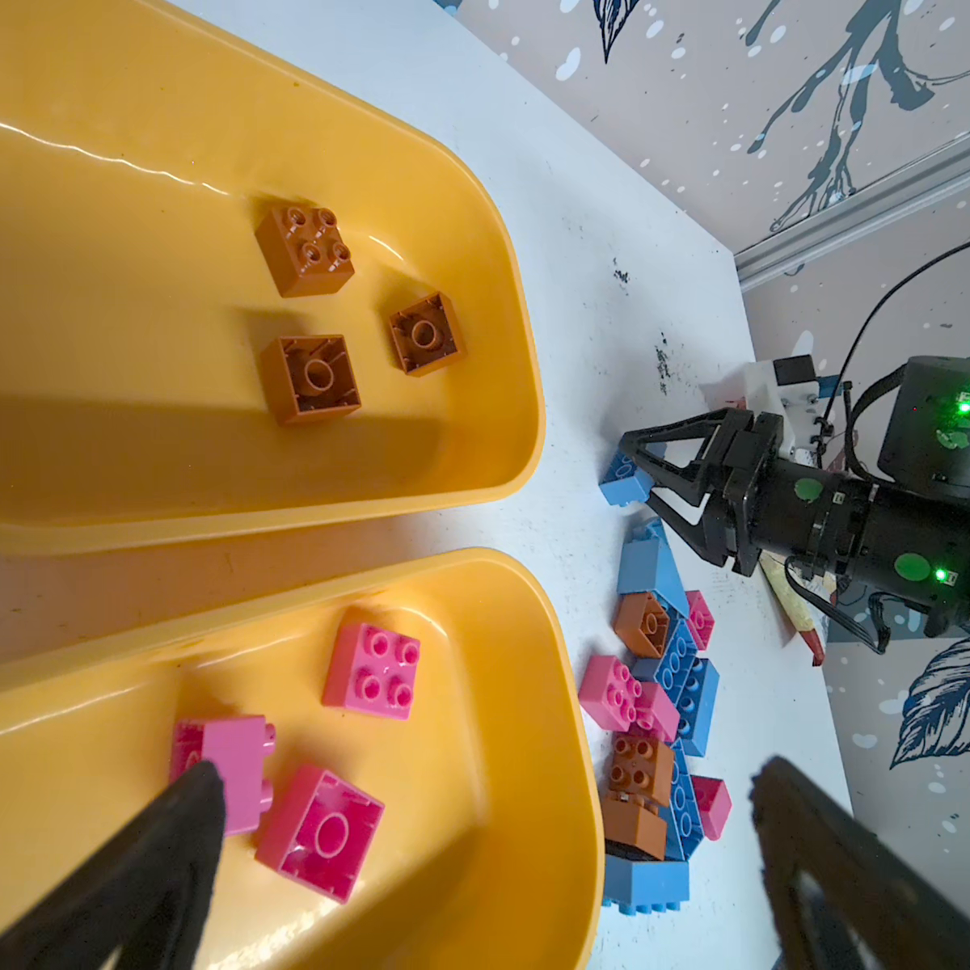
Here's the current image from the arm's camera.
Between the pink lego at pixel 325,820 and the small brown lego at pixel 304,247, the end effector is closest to the pink lego.
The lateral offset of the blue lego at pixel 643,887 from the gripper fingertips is 0.087 meters to the right.
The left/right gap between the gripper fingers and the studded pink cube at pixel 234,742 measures 0.080 meters to the left.
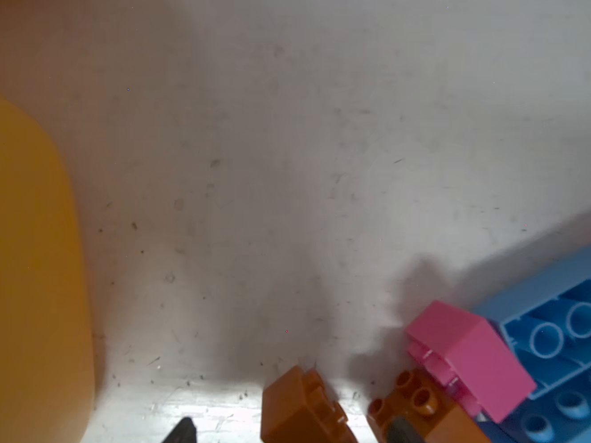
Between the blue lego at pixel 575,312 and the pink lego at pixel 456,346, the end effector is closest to the pink lego.
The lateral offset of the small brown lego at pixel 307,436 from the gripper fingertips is 0.006 meters to the right.
